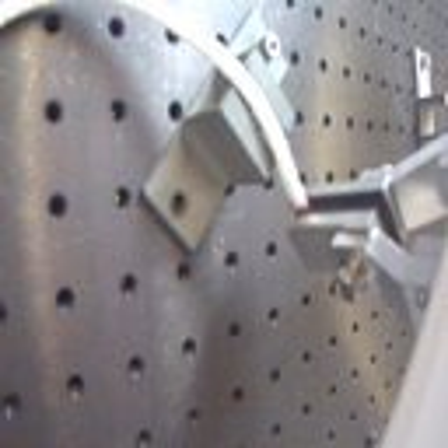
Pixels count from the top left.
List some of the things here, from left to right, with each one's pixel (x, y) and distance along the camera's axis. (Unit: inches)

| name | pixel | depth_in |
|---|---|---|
| metal angle bracket | [218, 145] | 5.5 |
| metal angle bracket | [428, 103] | 11.0 |

